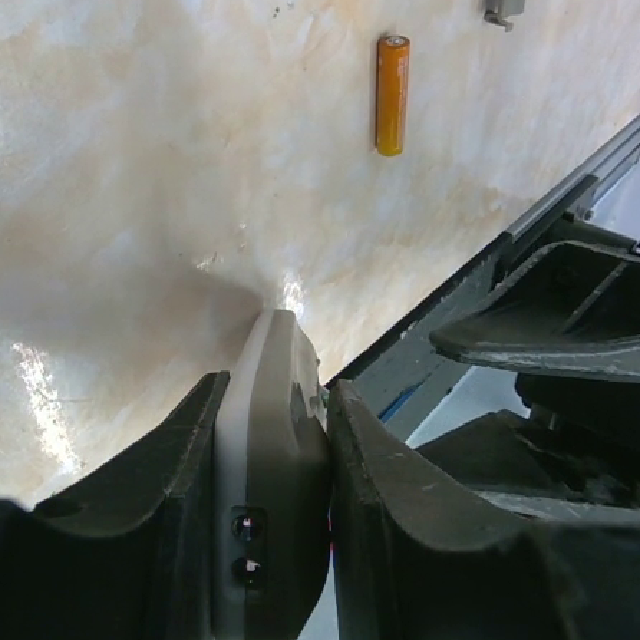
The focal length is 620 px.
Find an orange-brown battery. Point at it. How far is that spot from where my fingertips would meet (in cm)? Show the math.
Where the fingertips would meet: at (274, 395), depth: about 14.9 cm
Orange-brown battery: at (392, 45), depth: about 20.8 cm
Ahead = object depth - fingertip depth = 20.8 - 14.9 = 5.9 cm
Right of the fingertips: about 4.0 cm
Down from the fingertips: about -11.0 cm
Straight-line distance = sqrt(ahead^2 + right^2 + down^2) = sqrt(5.9^2 + 4.0^2 + (-11.0)^2) = 13.1 cm
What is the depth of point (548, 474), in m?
0.188
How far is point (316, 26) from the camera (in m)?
0.182
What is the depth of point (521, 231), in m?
0.460
